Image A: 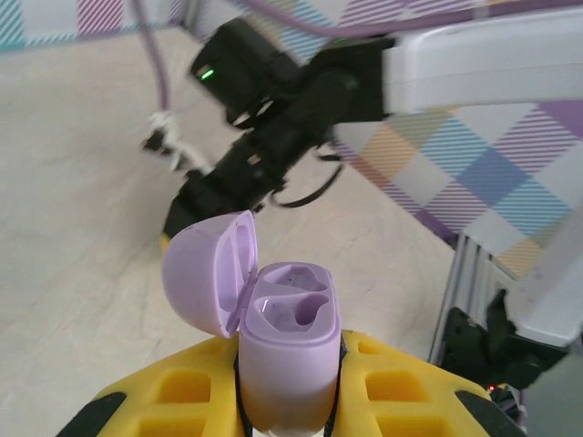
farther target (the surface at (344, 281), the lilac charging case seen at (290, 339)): surface at (344, 281)
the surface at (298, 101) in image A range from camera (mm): 278
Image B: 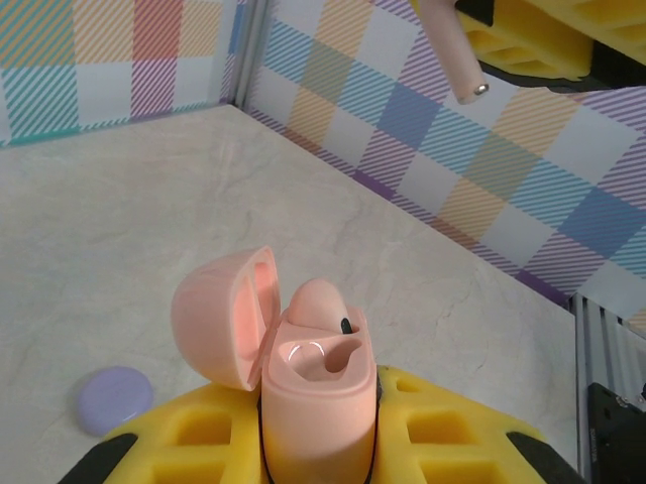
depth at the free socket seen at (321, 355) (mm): 76
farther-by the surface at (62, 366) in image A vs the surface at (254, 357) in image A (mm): 238
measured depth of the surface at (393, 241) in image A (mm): 607
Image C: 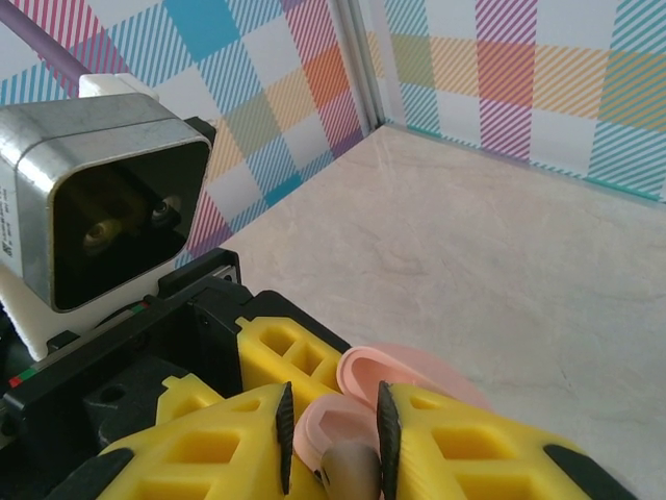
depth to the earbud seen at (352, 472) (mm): 94
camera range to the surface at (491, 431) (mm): 66
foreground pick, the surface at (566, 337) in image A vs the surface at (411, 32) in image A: surface at (411, 32) in image A
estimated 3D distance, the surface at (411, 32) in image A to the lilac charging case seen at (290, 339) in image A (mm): 253
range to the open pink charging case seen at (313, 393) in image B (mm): 60
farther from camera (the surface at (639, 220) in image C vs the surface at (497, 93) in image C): surface at (497, 93) in image C
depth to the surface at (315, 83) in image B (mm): 750
